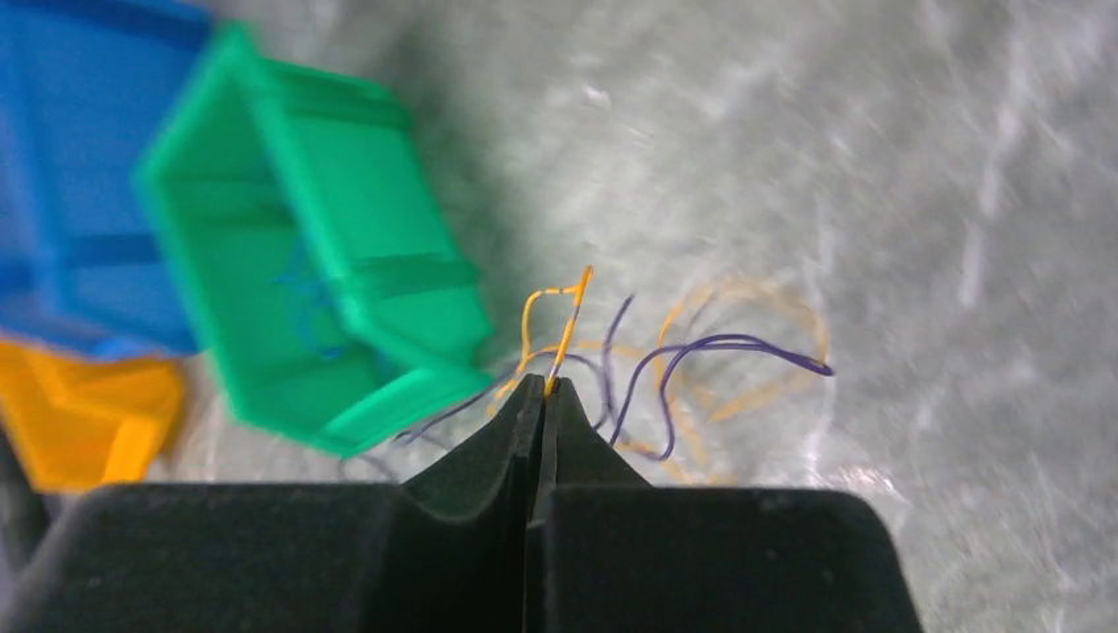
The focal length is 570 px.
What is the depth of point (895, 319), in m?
0.194
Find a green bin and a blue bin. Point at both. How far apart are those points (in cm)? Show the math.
Green bin: at (335, 207), depth ≈ 23.2 cm
Blue bin: at (99, 56), depth ≈ 32.2 cm
Gap across the image ≈ 20.1 cm
Depth gap = 32.2 - 23.2 = 9.0 cm
Straight-line distance = √(gap across the image² + depth gap²) = √(20.1² + 9.0²) = 22.0 cm
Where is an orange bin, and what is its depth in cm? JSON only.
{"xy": [114, 405], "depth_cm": 42.2}
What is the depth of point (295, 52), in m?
0.337
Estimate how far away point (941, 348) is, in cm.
18.8
